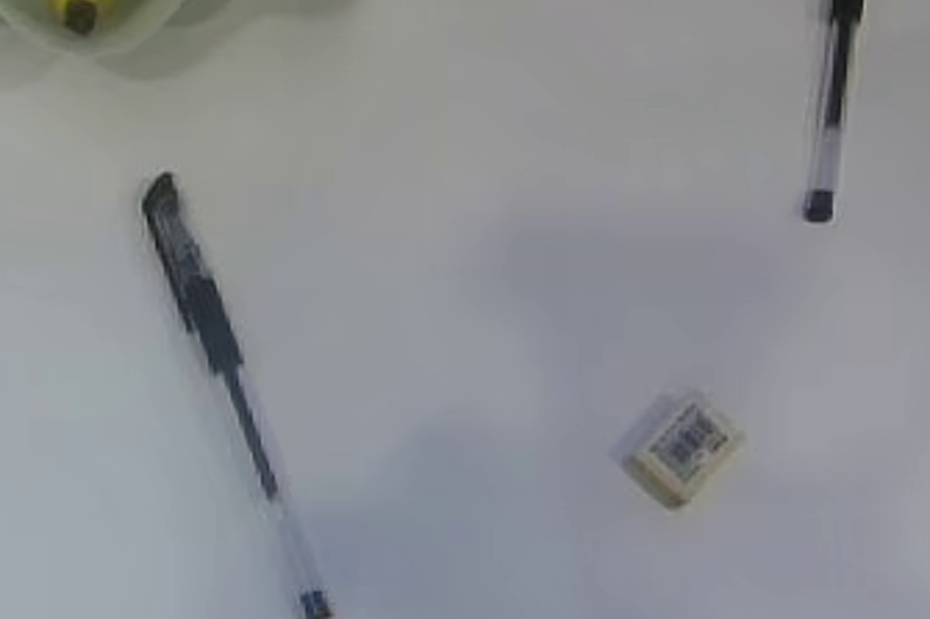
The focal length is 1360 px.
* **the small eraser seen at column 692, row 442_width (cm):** 2.1
